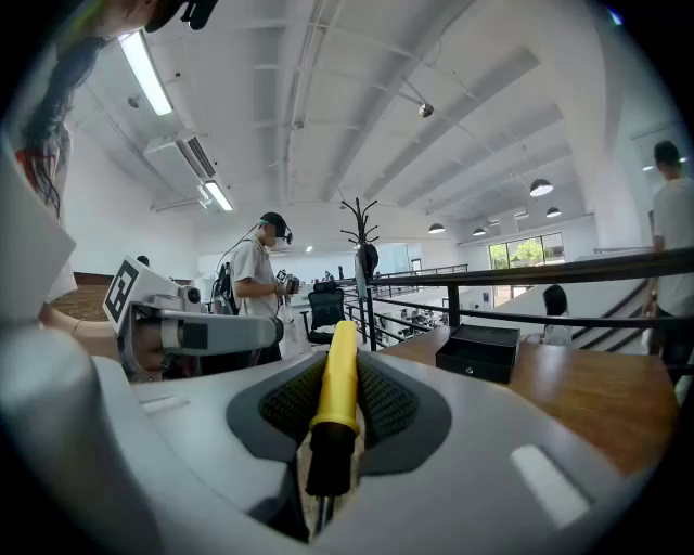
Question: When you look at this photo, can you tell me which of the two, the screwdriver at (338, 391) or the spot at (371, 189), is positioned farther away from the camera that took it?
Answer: The spot at (371, 189).

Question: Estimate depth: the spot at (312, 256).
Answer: 4.42 m.

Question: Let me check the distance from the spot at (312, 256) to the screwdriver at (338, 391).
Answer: 4.47 m.

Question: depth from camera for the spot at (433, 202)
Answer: 4.61 m.

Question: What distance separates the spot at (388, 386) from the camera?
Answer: 0.07 m.

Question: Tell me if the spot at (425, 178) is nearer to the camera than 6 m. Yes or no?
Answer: Yes.

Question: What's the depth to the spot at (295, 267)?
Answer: 4.30 m.

